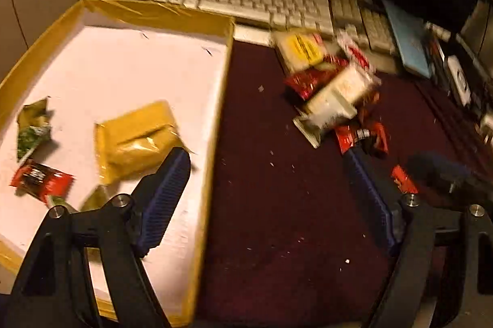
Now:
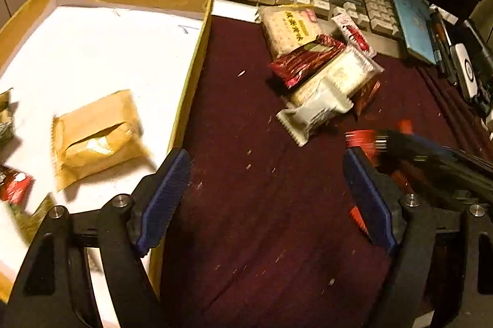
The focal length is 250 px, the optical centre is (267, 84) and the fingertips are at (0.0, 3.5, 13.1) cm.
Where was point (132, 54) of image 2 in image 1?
[163, 71]
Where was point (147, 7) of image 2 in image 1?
[172, 30]
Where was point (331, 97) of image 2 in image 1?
[339, 105]
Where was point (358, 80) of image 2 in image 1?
[361, 91]
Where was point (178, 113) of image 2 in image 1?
[211, 121]
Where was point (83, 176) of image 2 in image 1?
[127, 173]
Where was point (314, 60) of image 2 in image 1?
[322, 76]
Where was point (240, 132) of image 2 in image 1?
[261, 136]
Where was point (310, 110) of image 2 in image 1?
[321, 117]
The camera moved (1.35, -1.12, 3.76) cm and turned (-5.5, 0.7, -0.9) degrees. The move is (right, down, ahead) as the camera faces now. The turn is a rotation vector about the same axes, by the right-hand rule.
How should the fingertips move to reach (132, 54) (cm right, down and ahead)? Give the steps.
In image 1: (163, 71)
Lens distortion: too large to triangulate
Depth by eye ≈ 21.8 cm
Right of the camera ≈ -13.2 cm
Down from the camera ≈ -3.0 cm
From the fingertips = (right, down, depth) − fingertips = (-13.2, -3.0, 21.8) − (0.0, 3.5, 13.1) = (-13.2, -6.5, 8.7) cm
Between the fingers? no
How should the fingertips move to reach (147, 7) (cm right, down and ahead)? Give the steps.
In image 1: (172, 30)
Lens distortion: too large to triangulate
Depth by eye ≈ 26.1 cm
Right of the camera ≈ -14.2 cm
Down from the camera ≈ -9.1 cm
From the fingertips = (right, down, depth) − fingertips = (-14.2, -9.1, 26.1) − (0.0, 3.5, 13.1) = (-14.2, -12.6, 13.0) cm
Between the fingers? no
